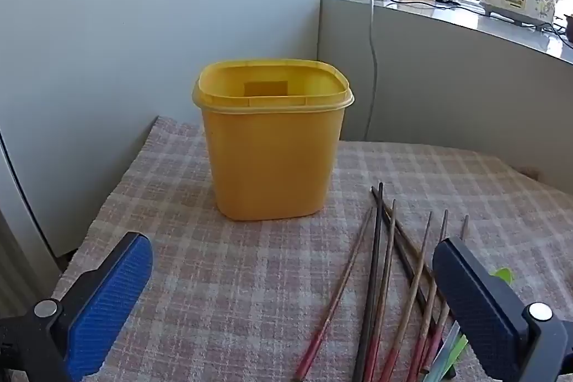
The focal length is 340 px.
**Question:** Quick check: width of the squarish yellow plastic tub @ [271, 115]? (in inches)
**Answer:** 4.7 in

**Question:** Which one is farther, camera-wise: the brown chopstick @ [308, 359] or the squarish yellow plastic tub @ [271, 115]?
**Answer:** the squarish yellow plastic tub

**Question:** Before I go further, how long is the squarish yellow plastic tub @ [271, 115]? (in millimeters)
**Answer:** 172 mm

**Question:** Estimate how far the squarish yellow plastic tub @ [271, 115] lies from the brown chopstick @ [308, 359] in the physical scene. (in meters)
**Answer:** 0.193 m

